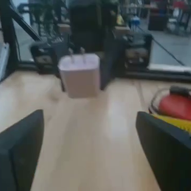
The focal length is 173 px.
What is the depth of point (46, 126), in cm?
40.5
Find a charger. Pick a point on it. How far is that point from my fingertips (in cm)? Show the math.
Where the fingertips would meet: at (94, 124), depth ≈ 10.9 cm
Charger: at (79, 74), depth ≈ 18.5 cm
Forward = object depth - fingertip depth = 18.5 - 10.9 = 7.6 cm
Right of the fingertips ≈ -0.9 cm
Down from the fingertips ≈ -4.0 cm
Straight-line distance = sqrt(forward^2 + right^2 + down^2) = sqrt(7.6^2 + (-0.9)^2 + (-4.0)^2) = 8.6 cm
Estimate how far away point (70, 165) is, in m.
0.312
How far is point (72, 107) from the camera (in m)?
0.478
